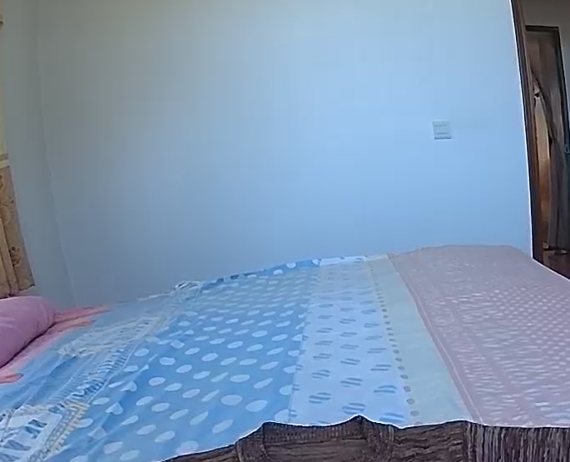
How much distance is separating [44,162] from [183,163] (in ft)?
2.668

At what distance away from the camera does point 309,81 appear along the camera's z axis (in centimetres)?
248.3

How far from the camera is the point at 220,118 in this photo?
8.316 ft

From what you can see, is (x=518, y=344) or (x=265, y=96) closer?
(x=518, y=344)

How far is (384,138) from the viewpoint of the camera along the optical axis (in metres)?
2.473

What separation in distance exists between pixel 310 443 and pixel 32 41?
9.294ft

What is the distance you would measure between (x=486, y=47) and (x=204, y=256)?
5.785 ft

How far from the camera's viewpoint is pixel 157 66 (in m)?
2.535

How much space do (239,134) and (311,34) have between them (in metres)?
0.610

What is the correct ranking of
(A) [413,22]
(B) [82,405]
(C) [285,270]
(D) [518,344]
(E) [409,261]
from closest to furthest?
(D) [518,344]
(B) [82,405]
(E) [409,261]
(C) [285,270]
(A) [413,22]

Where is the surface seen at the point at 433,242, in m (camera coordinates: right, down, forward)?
(0.733, 0.046, 2.483)

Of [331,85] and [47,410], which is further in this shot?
[331,85]

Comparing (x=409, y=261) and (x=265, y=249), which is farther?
(x=265, y=249)

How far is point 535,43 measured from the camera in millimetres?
3805

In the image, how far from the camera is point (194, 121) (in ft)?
8.357

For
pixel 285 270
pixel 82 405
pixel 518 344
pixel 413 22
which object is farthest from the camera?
pixel 413 22

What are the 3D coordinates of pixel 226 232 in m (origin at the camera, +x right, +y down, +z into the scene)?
(-0.293, -0.001, 2.573)

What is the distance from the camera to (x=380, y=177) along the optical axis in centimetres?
248.9

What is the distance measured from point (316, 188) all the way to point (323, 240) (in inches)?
10.34

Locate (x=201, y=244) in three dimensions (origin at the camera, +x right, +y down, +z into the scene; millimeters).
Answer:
(-423, 56, 2590)

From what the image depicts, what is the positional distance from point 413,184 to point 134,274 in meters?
1.494

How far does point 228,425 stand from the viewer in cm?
63.3

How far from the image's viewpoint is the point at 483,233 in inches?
96.61
